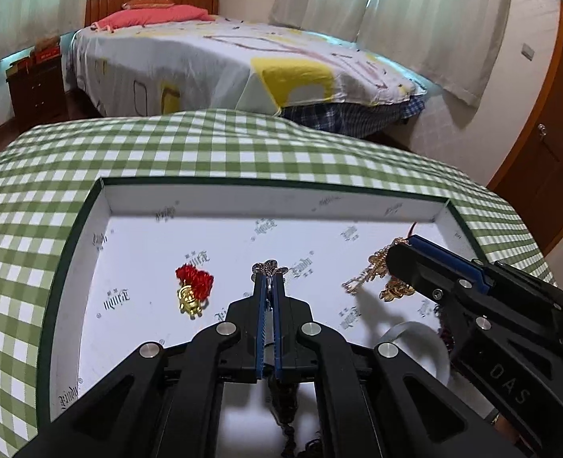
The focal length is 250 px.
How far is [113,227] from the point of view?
152 mm

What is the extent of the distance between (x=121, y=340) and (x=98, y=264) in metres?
0.06

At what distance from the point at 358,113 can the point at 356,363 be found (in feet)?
2.40

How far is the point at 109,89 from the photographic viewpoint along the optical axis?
65.4 centimetres

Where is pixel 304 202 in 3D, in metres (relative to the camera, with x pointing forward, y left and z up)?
(0.190, -0.018, 0.021)

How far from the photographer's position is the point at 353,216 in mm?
213

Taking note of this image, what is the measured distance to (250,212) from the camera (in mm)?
186

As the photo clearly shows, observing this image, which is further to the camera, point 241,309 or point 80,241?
point 80,241

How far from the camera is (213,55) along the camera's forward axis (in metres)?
0.33

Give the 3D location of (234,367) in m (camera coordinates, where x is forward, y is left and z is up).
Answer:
(0.064, 0.014, -0.042)

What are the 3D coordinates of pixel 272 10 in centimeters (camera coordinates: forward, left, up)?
(141.8, 4.7, 178.9)

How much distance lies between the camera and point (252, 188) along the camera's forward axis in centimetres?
17.2

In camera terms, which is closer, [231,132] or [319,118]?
[231,132]

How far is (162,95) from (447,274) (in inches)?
23.45

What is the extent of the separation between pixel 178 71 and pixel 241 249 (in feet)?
1.42

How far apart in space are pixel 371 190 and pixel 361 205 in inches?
0.65

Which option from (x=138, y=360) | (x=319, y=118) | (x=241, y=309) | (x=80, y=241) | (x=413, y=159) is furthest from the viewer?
(x=319, y=118)

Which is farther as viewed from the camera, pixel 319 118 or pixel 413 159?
pixel 319 118

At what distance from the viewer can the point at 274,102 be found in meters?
0.35

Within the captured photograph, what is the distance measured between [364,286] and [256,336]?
11.7 cm

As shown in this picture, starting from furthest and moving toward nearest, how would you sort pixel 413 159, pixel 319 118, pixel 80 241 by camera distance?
1. pixel 319 118
2. pixel 413 159
3. pixel 80 241

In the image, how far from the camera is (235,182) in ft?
0.55

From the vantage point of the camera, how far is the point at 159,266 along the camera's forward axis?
145 mm
